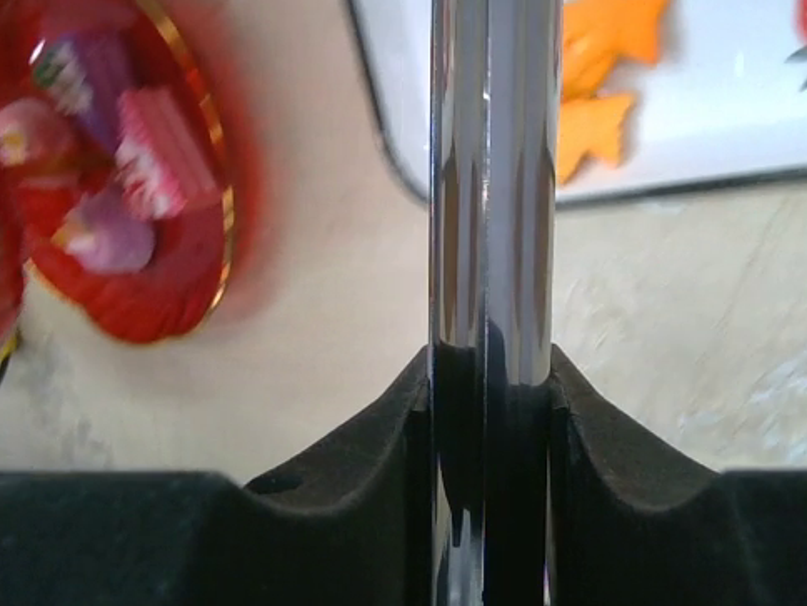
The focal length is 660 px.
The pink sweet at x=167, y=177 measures 44 mm across.
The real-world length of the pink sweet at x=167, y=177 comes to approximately 72 mm.
